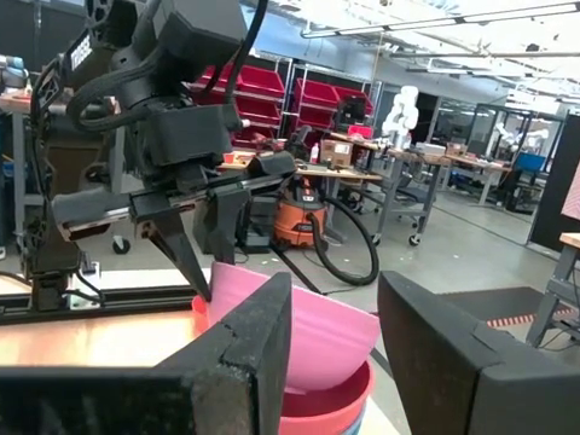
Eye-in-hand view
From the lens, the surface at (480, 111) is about 6.0 meters away.
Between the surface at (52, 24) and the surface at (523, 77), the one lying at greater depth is the surface at (523, 77).
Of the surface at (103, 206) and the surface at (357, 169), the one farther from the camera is the surface at (357, 169).
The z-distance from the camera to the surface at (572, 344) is 2.5 meters.
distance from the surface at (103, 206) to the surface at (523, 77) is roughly 6.8 meters
